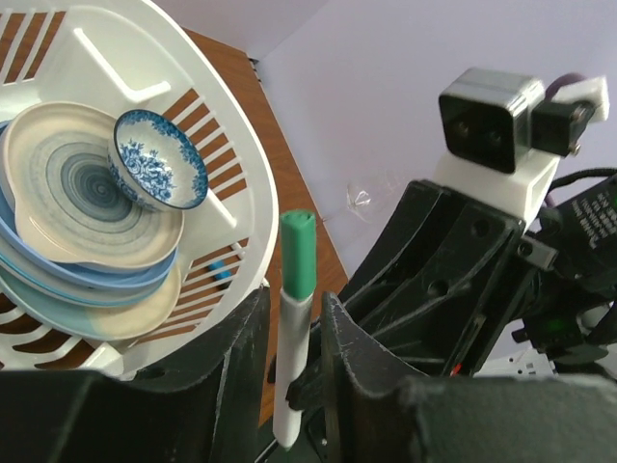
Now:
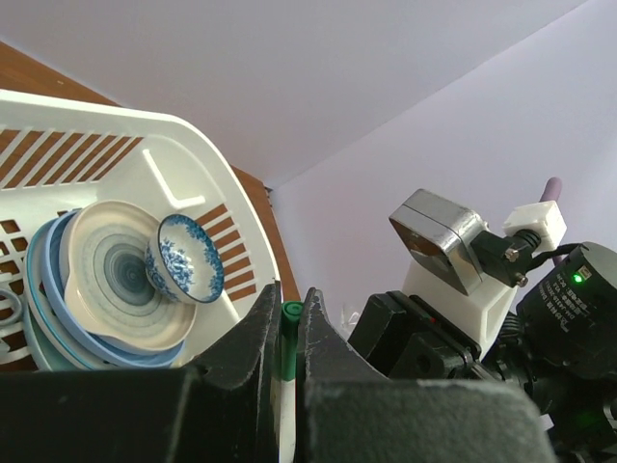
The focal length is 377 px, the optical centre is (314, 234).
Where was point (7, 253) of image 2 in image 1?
out of view
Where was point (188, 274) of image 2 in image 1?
[167, 177]
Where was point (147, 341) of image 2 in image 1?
[134, 258]
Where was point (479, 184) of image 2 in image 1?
[500, 25]
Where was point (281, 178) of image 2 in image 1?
[266, 47]
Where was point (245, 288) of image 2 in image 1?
[234, 184]
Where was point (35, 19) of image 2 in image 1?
out of view
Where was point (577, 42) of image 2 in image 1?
out of view
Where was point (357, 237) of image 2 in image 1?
[358, 108]
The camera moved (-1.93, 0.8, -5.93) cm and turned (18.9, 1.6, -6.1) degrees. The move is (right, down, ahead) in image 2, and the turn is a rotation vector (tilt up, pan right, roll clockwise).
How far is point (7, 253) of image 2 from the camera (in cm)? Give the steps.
Match in image 1: out of view, so can't triangulate
Depth ≈ 38.6 cm
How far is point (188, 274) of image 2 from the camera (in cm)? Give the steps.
Match in image 1: (167, 177)
Lens distortion: small
With the camera's turn undone = (167, 177) rotated by (-18.9, -1.6, 6.1) degrees = (155, 286)
Parallax in x = 155 - 188 = -33 px
Pixels from centre = 155 - 314 = -159 px
Depth = (focal length · move right - pixels from centre · move ahead) / parallax = (377 · (-1.93) - (-159) · (-5.93)) / (-33) = (-727.61 - 942.87) / (-33) = -1670.48 / (-33) = 50.6 cm
